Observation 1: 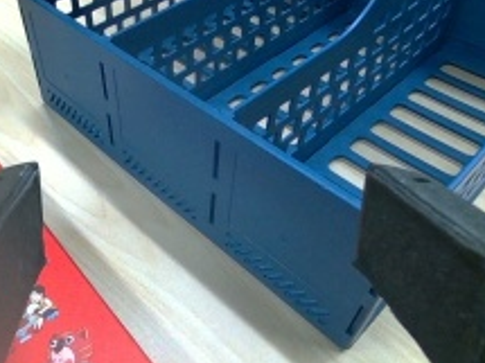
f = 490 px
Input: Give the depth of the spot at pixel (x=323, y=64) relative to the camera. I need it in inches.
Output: 9.9
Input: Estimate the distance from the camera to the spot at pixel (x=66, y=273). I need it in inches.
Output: 8.2
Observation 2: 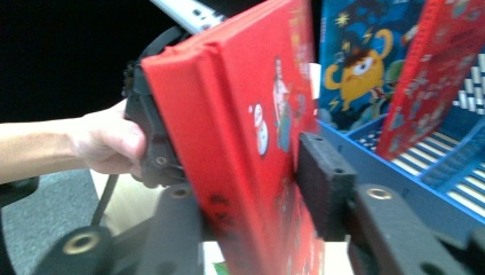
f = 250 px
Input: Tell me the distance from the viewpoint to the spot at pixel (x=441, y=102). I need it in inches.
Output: 14.6
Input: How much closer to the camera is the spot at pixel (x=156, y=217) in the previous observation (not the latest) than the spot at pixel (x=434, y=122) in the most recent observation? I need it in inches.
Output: 4.8
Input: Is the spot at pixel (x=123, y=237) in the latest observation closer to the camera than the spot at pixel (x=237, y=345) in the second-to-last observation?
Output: yes
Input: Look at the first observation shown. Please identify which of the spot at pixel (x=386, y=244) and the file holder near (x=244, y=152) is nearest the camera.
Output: spot at pixel (x=386, y=244)
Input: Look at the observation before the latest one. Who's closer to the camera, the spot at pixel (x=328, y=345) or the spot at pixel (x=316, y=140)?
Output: spot at pixel (x=328, y=345)
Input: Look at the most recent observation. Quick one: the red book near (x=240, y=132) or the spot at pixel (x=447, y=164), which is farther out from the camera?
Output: spot at pixel (x=447, y=164)
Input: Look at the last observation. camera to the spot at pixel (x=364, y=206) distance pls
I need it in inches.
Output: 2.6
